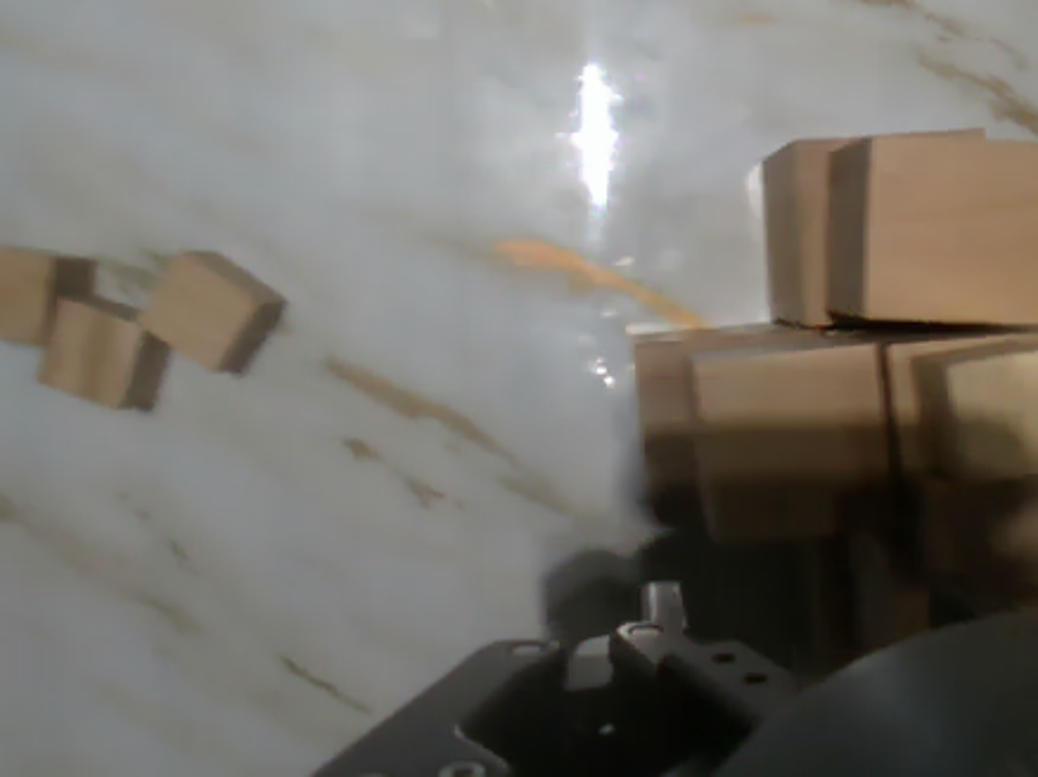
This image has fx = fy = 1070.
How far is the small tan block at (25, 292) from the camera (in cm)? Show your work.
Physical span ~ 3.1 cm
Edges: (19, 343), (31, 249)
Apparent span = sqrt((31 - 19)**2 + (343 - 249)**2) = 95 px
Depth = focal length * physical span / apparent span = 1070 * 3.1 / 95 = 34.9 cm
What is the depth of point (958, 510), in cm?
25.8
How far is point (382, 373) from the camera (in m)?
0.388
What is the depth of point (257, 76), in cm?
37.9
